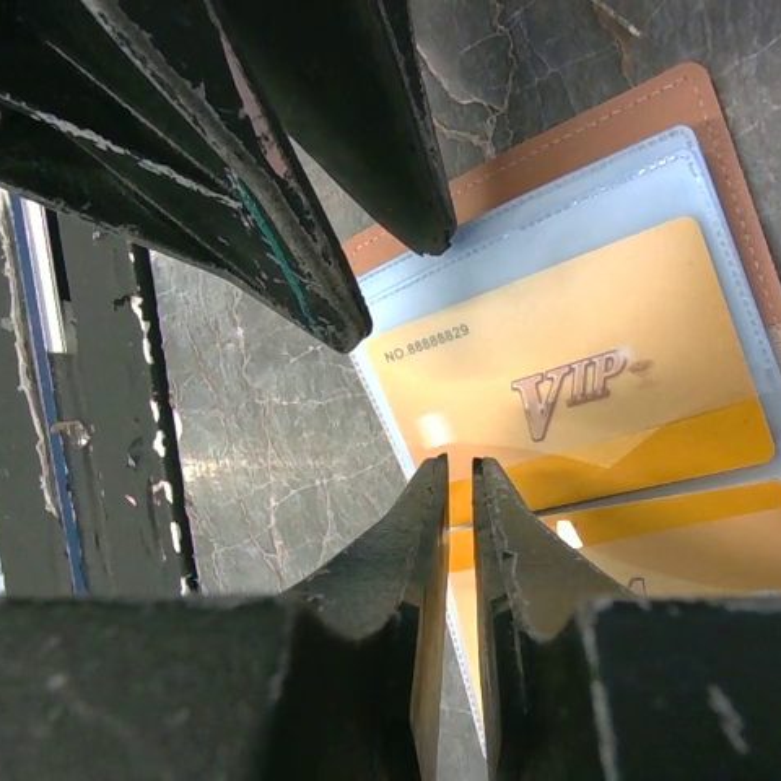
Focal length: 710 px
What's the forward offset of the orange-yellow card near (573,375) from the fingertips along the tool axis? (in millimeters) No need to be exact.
21
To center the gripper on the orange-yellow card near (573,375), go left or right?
right
